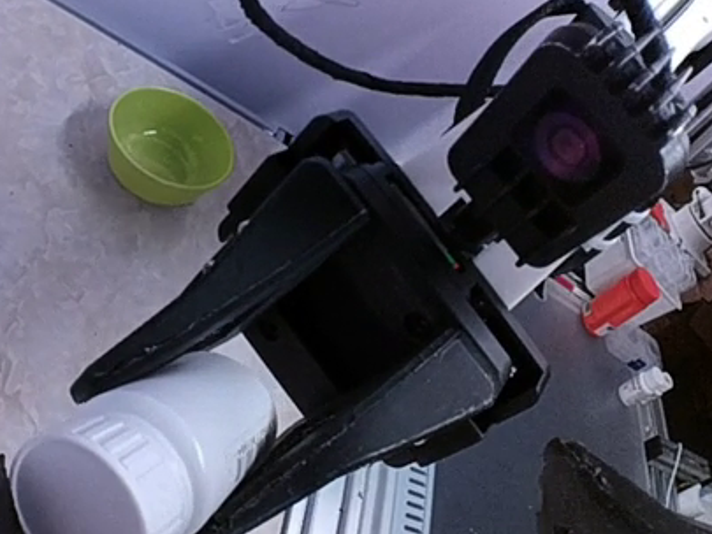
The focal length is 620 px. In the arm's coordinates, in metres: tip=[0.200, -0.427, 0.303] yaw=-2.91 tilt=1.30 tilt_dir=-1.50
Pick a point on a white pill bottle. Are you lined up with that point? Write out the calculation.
White pill bottle: at (115, 485)
Where the gripper would land if lowered vertically: (222, 519)
Error right in the image: about -0.026 m
Error up in the image: about -0.003 m
Image right, in the arm's axes = (cos(yaw), sin(yaw)) = (cos(-2.91), sin(-2.91)) = (-0.973, -0.230)
Image up, in the arm's axes = (-sin(yaw), cos(yaw)) = (0.230, -0.973)
Move = error right * image right + error up * image up = -0.026 * (-0.973, -0.230) + (-0.003) * (0.230, -0.973) = (0.025, 0.009) m
New position = tip + move = (0.200, -0.427) + (0.025, 0.009) = (0.225, -0.418) m
Distance to move = sqrt(0.025^2 + 0.009^2) = 0.027 m
Lined up (within 0.02 m)? 0.027 >= 0.02, so no
